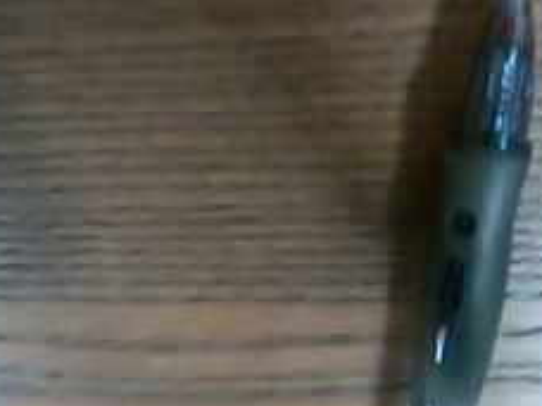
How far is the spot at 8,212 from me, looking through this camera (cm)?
11.6 cm
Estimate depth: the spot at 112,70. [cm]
10.5 cm
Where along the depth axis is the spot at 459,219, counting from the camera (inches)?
3.8 in
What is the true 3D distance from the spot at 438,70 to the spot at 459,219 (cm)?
2.0 cm
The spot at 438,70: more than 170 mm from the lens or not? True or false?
false
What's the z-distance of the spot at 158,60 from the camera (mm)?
104 mm
